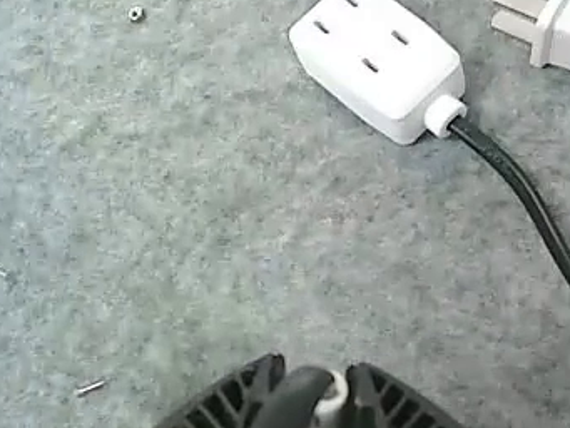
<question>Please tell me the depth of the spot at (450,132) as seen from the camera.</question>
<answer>Approx. 0.252 metres.</answer>
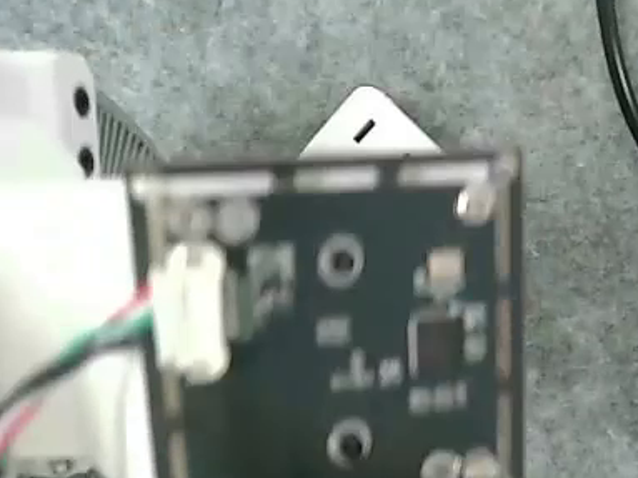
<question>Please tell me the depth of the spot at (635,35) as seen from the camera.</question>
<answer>Approx. 0.231 metres.</answer>
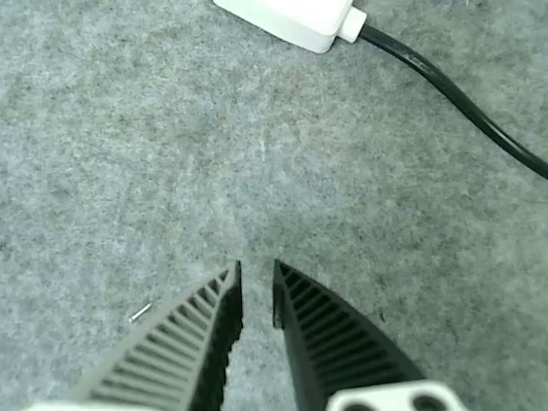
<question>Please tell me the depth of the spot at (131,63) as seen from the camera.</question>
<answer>Approx. 0.150 metres.</answer>
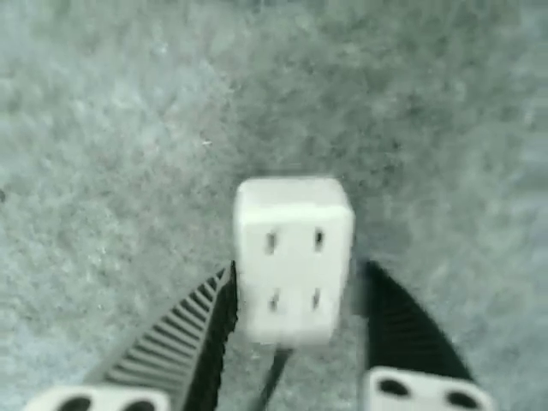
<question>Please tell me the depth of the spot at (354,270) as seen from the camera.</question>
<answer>Approx. 0.129 metres.</answer>
